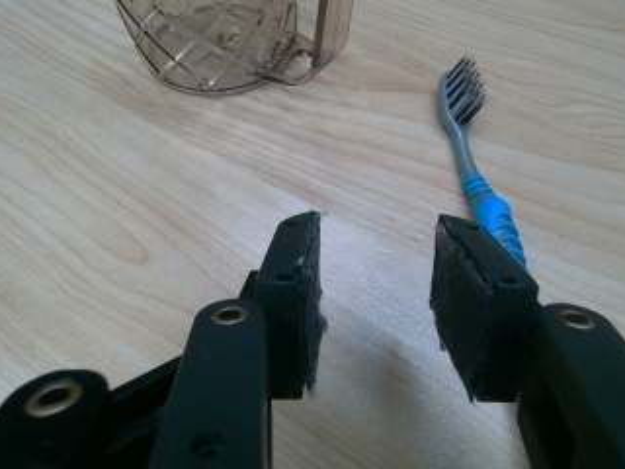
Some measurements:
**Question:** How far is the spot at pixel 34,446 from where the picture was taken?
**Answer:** About 51 mm

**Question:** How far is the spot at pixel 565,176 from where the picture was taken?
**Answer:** About 158 mm

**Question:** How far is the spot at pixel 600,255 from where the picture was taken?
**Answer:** About 139 mm

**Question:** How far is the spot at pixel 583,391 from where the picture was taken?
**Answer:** About 52 mm

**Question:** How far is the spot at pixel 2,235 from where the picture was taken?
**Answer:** About 150 mm

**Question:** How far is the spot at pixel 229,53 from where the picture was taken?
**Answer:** About 169 mm

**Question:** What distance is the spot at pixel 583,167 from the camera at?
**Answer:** About 160 mm

